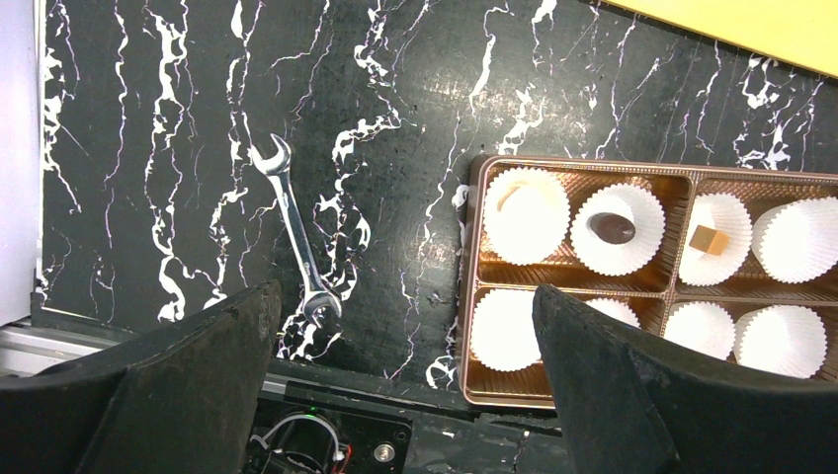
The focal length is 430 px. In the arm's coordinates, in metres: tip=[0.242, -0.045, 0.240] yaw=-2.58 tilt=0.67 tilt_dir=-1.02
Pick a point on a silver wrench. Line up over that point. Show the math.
Silver wrench: at (298, 242)
Where the gripper would land: (405, 208)
Offset right in the image ≈ -0.095 m
Offset up in the image ≈ -0.030 m
Image right, in the arm's axes = (cos(yaw), sin(yaw)) = (cos(-2.58), sin(-2.58)) = (-0.846, -0.533)
Image up, in the arm's axes = (-sin(yaw), cos(yaw)) = (0.533, -0.846)
Move = offset right · image right + offset up · image up = -0.095 · (-0.846, -0.533) + (-0.030) · (0.533, -0.846) = (0.064, 0.076) m
Target = tip + move = (0.242, -0.045) + (0.064, 0.076) = (0.306, 0.031) m
Distance to move = √(0.064² + 0.076²) = 0.099 m
Already lined up (within 0.02 m)? 0.099 ≥ 0.02, so no
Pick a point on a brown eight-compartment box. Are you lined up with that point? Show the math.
Brown eight-compartment box: at (578, 175)
Where the gripper would land: (405, 208)
Offset right in the image ≈ 0.135 m
Offset up in the image ≈ 0.030 m
Image right, in the arm's axes = (cos(yaw), sin(yaw)) = (cos(-2.58), sin(-2.58)) = (-0.846, -0.533)
Image up, in the arm's axes = (-sin(yaw), cos(yaw)) = (0.533, -0.846)
Move = offset right · image right + offset up · image up = 0.135 · (-0.846, -0.533) + 0.030 · (0.533, -0.846) = (-0.098, -0.097) m
Target = tip + move = (0.242, -0.045) + (-0.098, -0.097) = (0.144, -0.142) m
Distance to move = √((-0.098)² + (-0.097)²) = 0.138 m
Lined up (within 0.02 m)? 0.138 ≥ 0.02, so no
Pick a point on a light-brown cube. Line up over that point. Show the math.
Light-brown cube: at (709, 240)
Where the gripper would land: (405, 208)
Offset right in the image ≈ 0.250 m
Offset up in the image ≈ -0.023 m
Image right, in the arm's axes = (cos(yaw), sin(yaw)) = (cos(-2.58), sin(-2.58)) = (-0.846, -0.533)
Image up, in the arm's axes = (-sin(yaw), cos(yaw)) = (0.533, -0.846)
Move = offset right · image right + offset up · image up = 0.250 · (-0.846, -0.533) + (-0.023) · (0.533, -0.846) = (-0.224, -0.114) m
Target = tip + move = (0.242, -0.045) + (-0.224, -0.114) = (0.018, -0.159) m
Distance to move = √((-0.224)² + (-0.114)²) = 0.251 m
Already lined up (within 0.02 m)? 0.251 ≥ 0.02, so no
